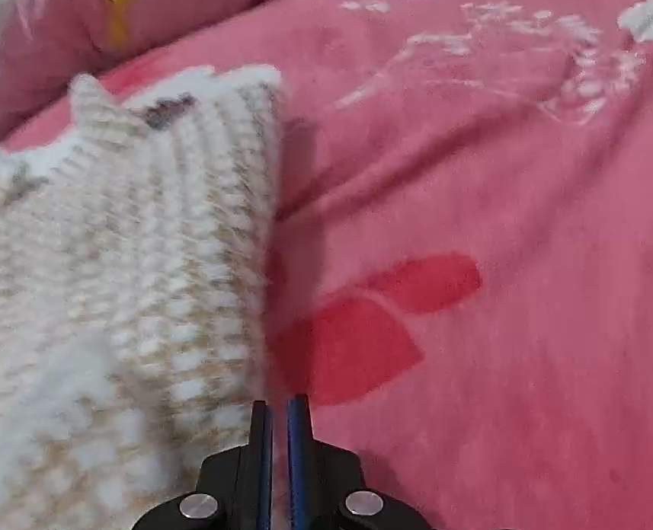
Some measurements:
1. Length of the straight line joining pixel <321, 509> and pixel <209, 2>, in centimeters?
~58.8 cm
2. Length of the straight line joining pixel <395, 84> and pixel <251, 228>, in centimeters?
~13.8 cm
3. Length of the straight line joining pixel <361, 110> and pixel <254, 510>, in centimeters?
~21.1 cm
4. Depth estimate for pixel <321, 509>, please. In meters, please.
~0.076 m
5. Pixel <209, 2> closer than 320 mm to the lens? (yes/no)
No
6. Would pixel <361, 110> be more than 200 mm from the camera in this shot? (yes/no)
Yes
